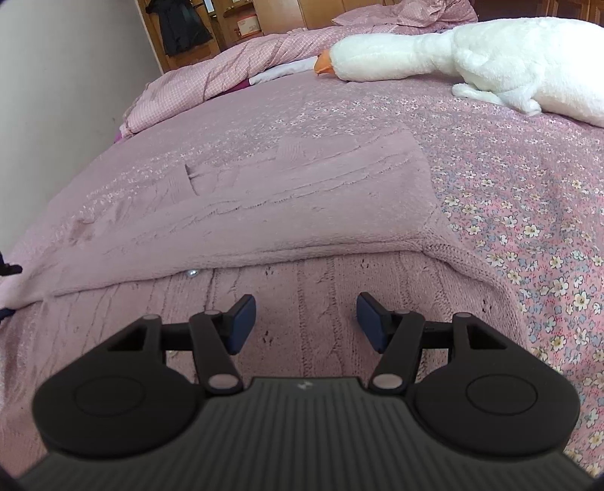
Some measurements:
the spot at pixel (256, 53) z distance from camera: 94.1 cm.
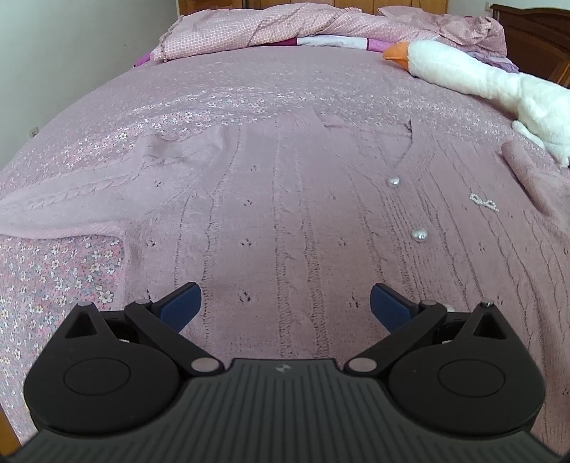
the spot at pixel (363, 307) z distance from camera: 16.4 cm.
